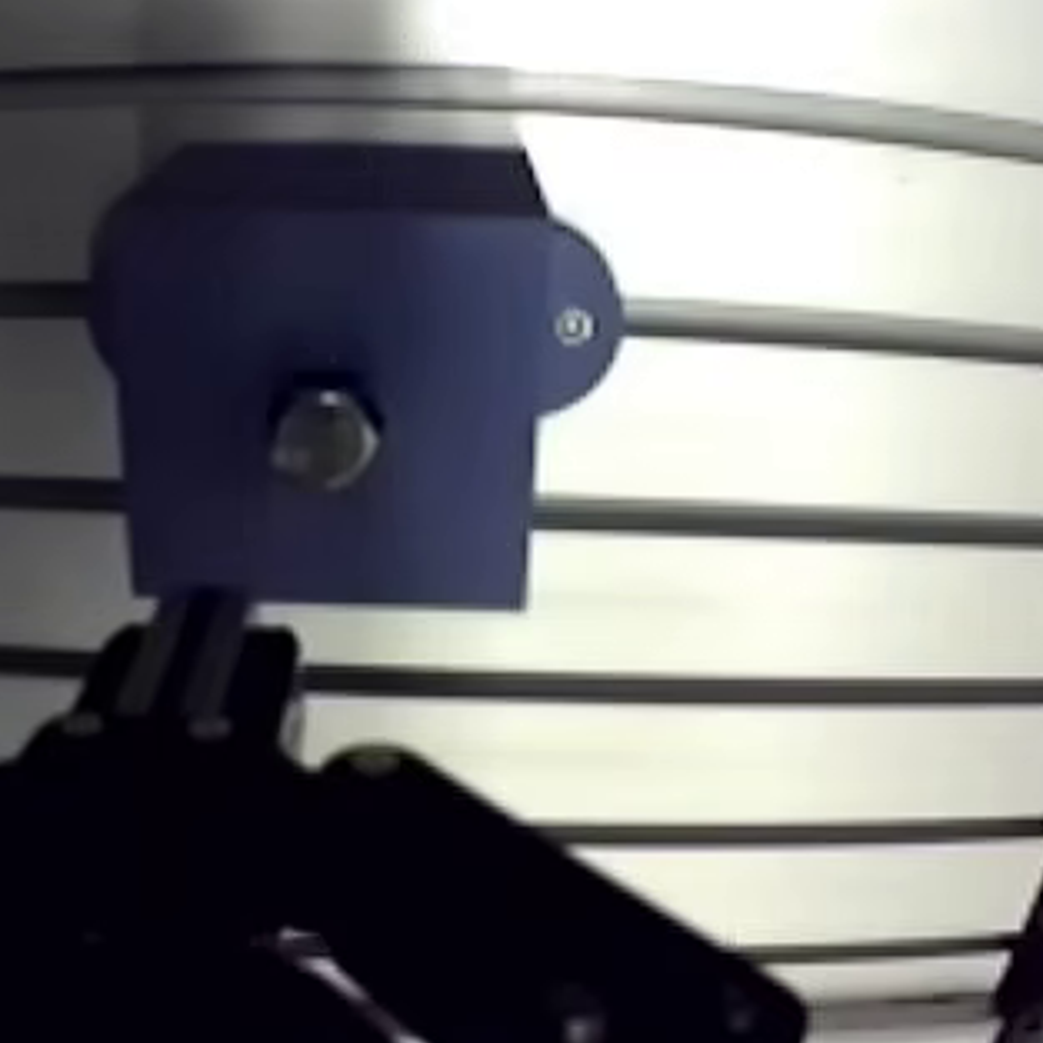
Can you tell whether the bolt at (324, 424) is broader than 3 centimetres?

No

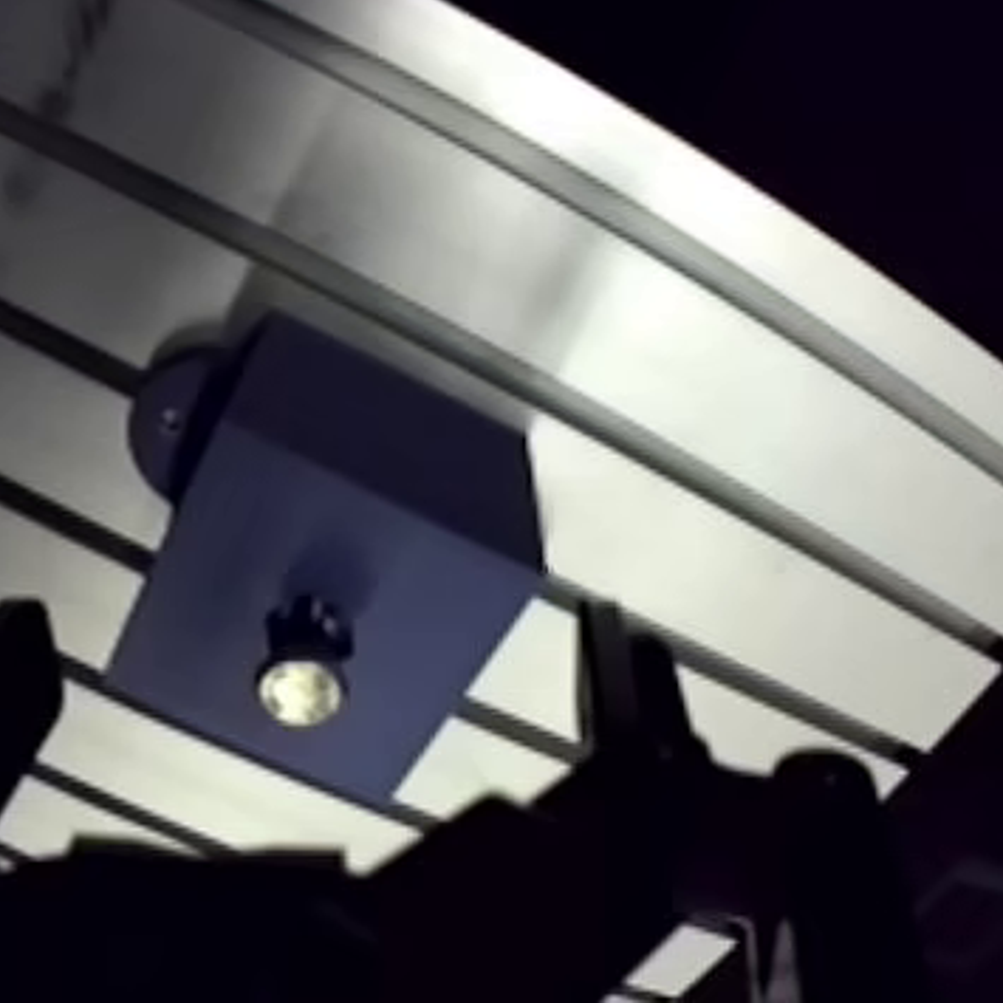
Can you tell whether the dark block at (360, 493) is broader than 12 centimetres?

No

